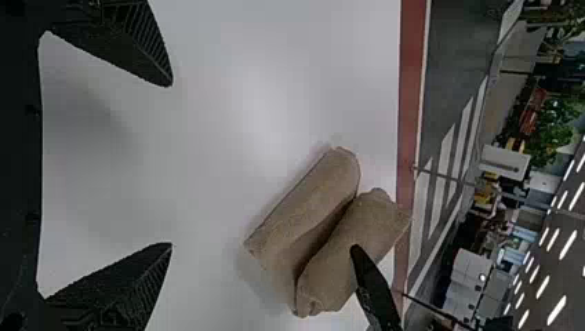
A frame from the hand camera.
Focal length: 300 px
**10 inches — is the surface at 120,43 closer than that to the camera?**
Yep.

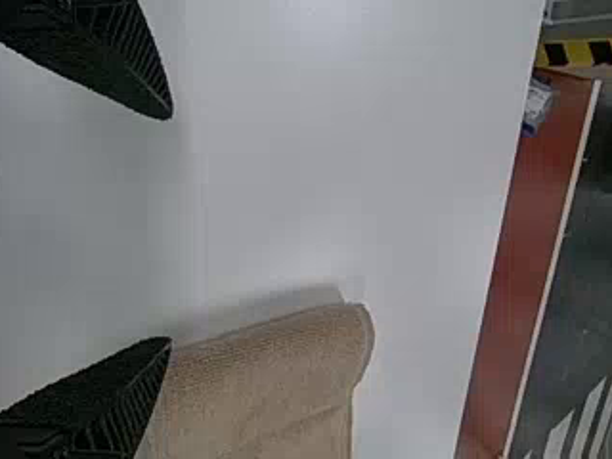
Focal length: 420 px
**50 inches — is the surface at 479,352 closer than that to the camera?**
Nope.

